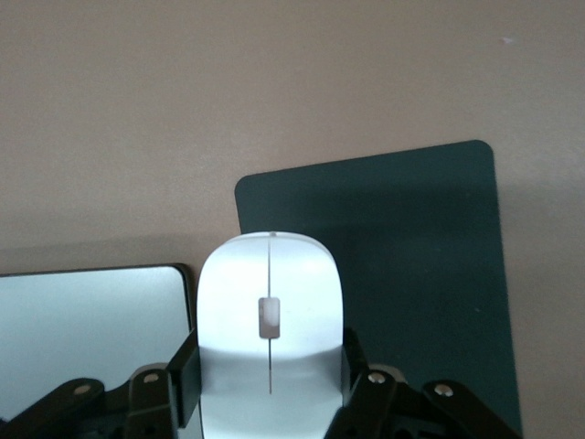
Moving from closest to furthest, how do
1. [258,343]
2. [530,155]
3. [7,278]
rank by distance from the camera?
[258,343] → [530,155] → [7,278]

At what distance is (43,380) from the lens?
0.248 metres

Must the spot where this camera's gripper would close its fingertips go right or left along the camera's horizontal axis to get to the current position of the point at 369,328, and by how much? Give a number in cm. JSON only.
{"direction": "right", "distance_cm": 5.9}

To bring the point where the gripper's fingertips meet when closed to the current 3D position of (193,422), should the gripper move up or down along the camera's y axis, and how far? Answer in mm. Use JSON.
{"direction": "down", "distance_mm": 75}

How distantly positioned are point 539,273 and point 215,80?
0.243m

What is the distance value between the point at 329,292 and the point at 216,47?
0.178m

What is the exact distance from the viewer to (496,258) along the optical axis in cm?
22.5

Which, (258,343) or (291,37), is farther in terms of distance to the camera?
(291,37)

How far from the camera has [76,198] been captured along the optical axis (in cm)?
24.2

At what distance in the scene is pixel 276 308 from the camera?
0.444 ft

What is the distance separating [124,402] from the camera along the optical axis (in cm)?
10.9

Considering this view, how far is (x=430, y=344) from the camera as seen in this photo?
23.2 centimetres

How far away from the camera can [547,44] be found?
0.213 metres

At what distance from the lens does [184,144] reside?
23.3cm

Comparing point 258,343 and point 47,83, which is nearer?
point 258,343

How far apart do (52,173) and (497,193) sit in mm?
296

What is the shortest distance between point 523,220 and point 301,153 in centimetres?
14.7

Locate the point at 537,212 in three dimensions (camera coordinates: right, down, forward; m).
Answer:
(0.152, -0.007, 0.221)

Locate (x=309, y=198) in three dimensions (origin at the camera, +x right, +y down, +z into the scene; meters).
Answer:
(0.009, -0.016, 0.230)

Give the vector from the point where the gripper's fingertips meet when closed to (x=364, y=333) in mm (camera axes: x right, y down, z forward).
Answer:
(56, 10, 70)

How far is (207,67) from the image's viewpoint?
8.98 inches

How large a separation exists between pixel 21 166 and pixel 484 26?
0.317m

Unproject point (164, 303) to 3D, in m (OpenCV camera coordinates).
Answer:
(-0.087, 0.053, 0.235)

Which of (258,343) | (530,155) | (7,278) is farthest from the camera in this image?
(7,278)

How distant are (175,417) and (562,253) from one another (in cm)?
24.1

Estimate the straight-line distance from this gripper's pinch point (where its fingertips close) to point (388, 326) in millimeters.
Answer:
99
